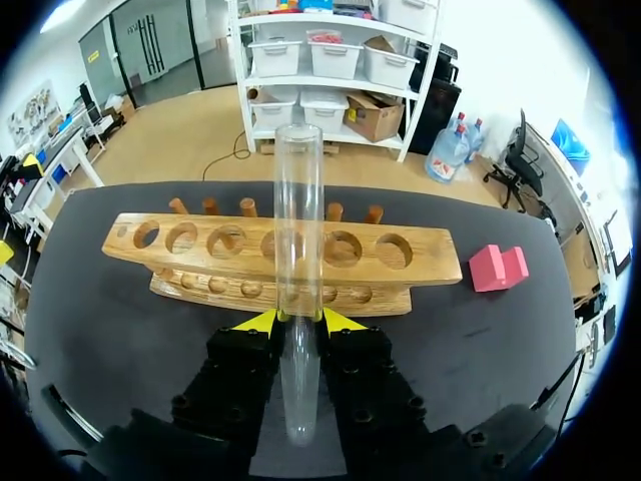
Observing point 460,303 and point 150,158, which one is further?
point 150,158

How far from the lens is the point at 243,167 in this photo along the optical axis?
1408mm

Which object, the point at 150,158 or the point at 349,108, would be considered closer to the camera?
the point at 349,108

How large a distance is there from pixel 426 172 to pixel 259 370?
1725 millimetres

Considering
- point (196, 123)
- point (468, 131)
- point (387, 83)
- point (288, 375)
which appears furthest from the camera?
point (196, 123)

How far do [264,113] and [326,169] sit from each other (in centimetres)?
56.5

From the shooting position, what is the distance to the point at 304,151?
95mm

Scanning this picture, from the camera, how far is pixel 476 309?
165 millimetres

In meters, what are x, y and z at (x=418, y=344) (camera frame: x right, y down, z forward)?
(0.100, 0.099, 0.152)

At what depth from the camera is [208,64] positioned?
2.10 m

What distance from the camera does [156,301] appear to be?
0.16 metres

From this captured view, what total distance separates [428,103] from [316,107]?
0.83m

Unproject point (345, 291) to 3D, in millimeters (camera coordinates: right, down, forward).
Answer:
(31, 46, 163)

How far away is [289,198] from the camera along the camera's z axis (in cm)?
9.4

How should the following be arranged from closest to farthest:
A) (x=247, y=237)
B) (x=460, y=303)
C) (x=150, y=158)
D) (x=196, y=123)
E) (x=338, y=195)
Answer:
(x=247, y=237) < (x=460, y=303) < (x=338, y=195) < (x=150, y=158) < (x=196, y=123)

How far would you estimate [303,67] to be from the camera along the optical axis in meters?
1.02

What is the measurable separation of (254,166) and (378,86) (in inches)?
38.52

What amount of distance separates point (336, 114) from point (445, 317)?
1323 mm

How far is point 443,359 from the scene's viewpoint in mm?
141

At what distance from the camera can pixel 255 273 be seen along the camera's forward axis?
9.9 cm

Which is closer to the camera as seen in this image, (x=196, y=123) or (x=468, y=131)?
(x=468, y=131)

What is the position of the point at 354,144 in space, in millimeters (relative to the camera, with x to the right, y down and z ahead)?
(374, -699, 1541)

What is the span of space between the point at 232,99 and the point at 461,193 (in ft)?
8.58
